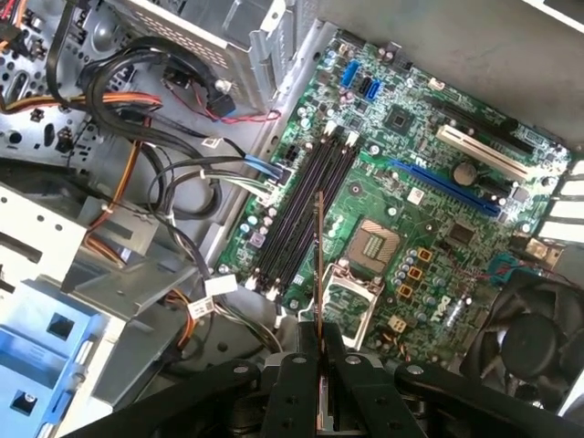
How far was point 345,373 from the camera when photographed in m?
0.11

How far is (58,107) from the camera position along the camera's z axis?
265mm

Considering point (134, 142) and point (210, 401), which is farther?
point (134, 142)

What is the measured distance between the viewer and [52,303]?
0.17 m

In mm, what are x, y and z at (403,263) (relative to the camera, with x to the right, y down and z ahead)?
(100, 36, 325)

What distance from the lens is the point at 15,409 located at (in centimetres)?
17.6

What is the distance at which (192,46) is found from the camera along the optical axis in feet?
0.73

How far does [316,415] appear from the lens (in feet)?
0.27

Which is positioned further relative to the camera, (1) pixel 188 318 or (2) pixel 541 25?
(1) pixel 188 318

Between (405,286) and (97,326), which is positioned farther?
(405,286)

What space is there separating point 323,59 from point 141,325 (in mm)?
266

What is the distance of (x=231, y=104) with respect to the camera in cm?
29.1

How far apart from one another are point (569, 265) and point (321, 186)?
204 mm

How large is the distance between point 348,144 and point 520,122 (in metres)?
0.16

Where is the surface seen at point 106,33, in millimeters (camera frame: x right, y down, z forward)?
(-139, -142, 266)

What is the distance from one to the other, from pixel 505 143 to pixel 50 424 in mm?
380

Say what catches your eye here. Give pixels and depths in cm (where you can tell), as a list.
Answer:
- fan [538, 338]: 23.0 cm
- ram [319, 265]

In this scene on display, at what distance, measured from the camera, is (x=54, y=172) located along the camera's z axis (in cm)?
26.7
